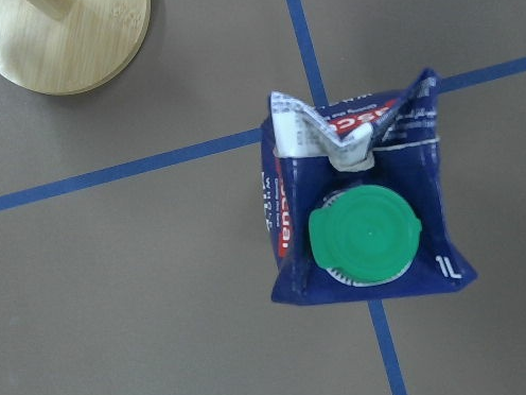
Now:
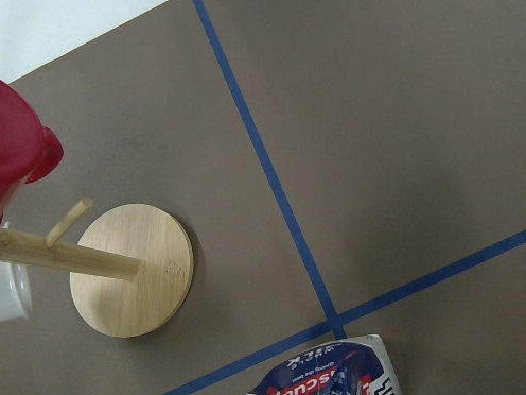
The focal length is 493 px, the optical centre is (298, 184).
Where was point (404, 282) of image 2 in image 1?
hidden
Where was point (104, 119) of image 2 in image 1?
out of view
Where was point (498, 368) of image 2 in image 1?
[504, 195]
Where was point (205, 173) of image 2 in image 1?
out of view
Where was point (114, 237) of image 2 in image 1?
out of view
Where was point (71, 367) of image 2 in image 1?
out of view
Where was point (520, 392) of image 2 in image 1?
[522, 222]
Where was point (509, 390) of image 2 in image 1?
[511, 219]
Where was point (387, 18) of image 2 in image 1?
out of view
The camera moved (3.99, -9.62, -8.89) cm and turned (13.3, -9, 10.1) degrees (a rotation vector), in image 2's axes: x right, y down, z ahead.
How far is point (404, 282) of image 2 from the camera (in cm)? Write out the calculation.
Same point in image 1: hidden, so can't triangulate
Estimated depth ≈ 43.4 cm
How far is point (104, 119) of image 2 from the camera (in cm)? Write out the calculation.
Same point in image 1: out of view, so can't triangulate
Estimated depth ≈ 54.1 cm
